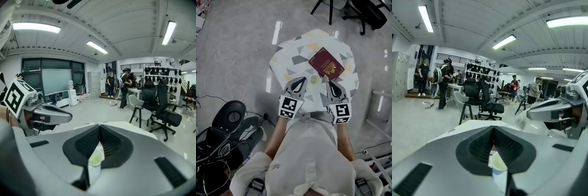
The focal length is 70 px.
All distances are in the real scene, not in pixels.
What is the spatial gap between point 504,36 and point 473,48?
6.592 ft

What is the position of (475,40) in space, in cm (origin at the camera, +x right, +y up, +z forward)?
(-69.4, 259.4, 239.3)

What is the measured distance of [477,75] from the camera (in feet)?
10.692

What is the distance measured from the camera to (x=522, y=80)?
454.4cm

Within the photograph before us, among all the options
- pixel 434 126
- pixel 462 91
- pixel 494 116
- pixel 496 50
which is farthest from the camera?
pixel 496 50

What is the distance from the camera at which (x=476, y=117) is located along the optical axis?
169.8cm

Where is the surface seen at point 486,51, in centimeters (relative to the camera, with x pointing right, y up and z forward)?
(-23.1, 270.0, 334.1)

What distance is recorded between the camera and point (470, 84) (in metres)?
2.241

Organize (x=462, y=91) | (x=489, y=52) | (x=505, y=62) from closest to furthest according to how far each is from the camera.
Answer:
(x=462, y=91) → (x=489, y=52) → (x=505, y=62)

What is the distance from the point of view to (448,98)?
2.903 meters

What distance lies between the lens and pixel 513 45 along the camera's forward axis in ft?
7.463

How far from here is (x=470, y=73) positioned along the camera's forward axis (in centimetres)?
301.9

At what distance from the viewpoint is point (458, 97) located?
1.285 metres

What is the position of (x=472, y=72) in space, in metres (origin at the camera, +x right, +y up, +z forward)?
(-0.833, 1.229, 3.049)

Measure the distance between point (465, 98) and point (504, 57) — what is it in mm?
3713

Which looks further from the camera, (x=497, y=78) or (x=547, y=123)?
(x=497, y=78)

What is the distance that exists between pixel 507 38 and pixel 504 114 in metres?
2.544

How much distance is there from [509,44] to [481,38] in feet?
4.089

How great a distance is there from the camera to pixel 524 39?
5.620ft

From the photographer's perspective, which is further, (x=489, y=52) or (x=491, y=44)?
(x=489, y=52)

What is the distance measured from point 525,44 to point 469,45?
2770 millimetres

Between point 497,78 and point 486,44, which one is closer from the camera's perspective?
point 486,44

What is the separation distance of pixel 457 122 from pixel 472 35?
3137 mm
